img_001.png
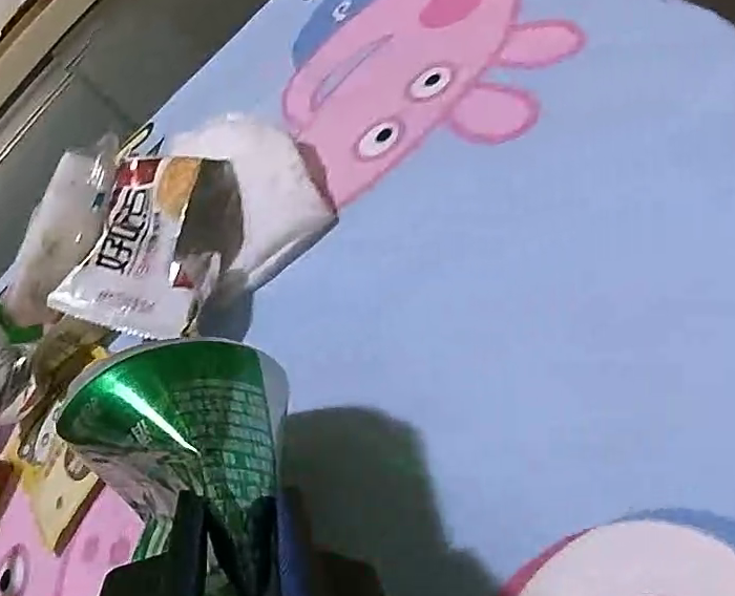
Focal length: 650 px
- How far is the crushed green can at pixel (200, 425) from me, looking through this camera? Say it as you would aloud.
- twelve centimetres
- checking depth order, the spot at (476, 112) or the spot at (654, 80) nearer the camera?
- the spot at (654, 80)
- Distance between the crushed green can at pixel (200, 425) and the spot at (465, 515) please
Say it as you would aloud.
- seven centimetres
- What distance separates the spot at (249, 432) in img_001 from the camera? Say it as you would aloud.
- thirteen centimetres
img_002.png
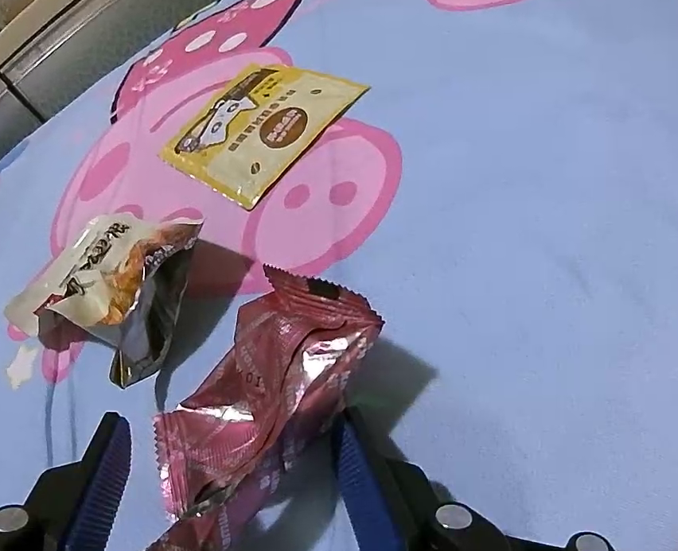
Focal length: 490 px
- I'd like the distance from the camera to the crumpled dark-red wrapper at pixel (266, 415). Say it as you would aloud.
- eleven centimetres
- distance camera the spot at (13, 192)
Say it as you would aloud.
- thirty-seven centimetres
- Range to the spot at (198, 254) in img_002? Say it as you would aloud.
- nineteen centimetres
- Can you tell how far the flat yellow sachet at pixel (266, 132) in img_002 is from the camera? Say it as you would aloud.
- twenty-one centimetres
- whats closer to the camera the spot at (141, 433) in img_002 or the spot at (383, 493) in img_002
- the spot at (383, 493) in img_002
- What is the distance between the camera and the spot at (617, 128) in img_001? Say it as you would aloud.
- eighteen centimetres
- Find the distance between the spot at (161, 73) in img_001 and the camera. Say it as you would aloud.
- eighty-one centimetres
